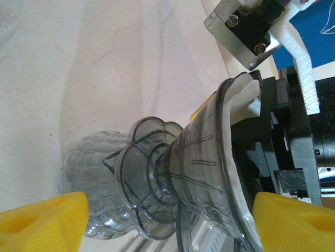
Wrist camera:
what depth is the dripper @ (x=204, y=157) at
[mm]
About 96mm
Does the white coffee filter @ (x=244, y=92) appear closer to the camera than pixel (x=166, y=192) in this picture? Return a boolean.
True
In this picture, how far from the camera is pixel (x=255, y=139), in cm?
About 10.4cm
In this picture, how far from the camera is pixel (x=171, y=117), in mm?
About 363mm
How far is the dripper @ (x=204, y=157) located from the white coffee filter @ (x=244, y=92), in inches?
About 1.9in
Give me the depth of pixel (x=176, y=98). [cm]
About 39.0cm
